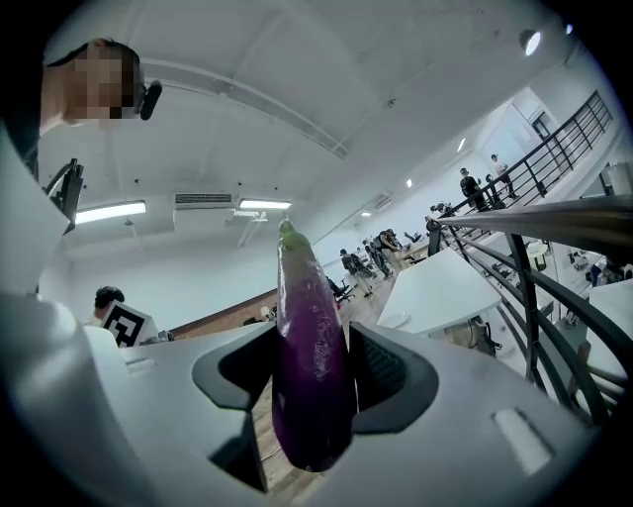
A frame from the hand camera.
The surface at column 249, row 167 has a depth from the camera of 2.48 m.
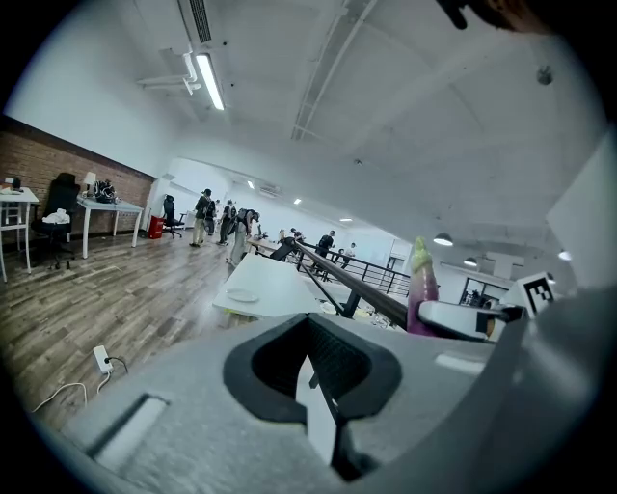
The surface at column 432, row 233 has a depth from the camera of 4.58 m.
